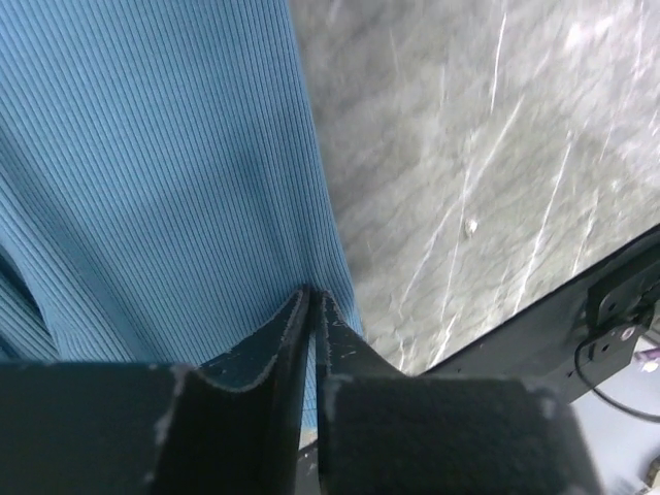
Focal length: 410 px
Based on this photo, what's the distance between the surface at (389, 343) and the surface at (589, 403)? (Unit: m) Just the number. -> 0.237
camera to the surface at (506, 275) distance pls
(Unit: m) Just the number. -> 0.199
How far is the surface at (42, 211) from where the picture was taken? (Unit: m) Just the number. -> 0.108
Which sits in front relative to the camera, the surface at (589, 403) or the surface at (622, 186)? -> surface at (622, 186)
